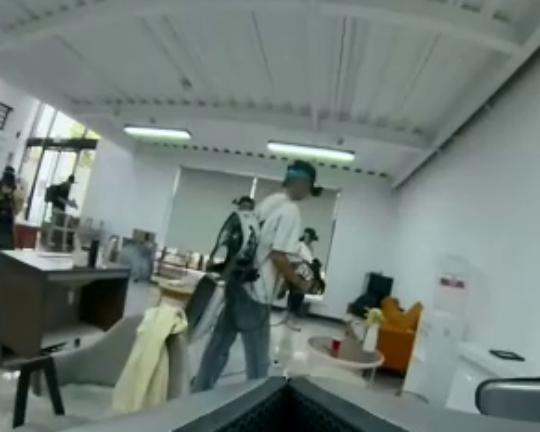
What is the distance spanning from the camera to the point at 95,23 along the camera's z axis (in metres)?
2.014

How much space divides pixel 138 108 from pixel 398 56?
11.632ft

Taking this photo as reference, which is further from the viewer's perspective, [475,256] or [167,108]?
[167,108]

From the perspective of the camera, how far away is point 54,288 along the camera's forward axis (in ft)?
5.095

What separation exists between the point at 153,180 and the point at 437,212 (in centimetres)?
484.0

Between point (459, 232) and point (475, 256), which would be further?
point (459, 232)

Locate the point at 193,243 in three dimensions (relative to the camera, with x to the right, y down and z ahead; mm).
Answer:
(-1422, 510, 5162)

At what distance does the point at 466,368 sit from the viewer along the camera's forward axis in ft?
3.839

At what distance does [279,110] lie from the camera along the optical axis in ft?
11.718

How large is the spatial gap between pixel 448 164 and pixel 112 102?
15.693 feet

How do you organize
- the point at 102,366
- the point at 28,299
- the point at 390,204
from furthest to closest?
the point at 390,204 → the point at 28,299 → the point at 102,366

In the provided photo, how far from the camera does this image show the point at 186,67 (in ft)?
9.610

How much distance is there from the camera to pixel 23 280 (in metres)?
1.260

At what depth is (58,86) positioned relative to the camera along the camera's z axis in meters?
3.480

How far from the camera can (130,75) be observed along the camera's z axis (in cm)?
316.8

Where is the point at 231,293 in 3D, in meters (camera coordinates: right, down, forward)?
(-0.225, 0.446, 1.568)

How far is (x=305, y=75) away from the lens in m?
2.758

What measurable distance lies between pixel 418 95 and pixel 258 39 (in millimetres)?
1658

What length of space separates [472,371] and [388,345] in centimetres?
157.3

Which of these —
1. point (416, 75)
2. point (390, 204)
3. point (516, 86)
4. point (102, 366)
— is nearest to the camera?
point (102, 366)

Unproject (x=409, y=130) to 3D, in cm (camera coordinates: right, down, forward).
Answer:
(173.5, -110.0, 328.8)

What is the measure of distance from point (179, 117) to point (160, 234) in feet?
7.448

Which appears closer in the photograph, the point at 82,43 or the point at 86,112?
the point at 82,43
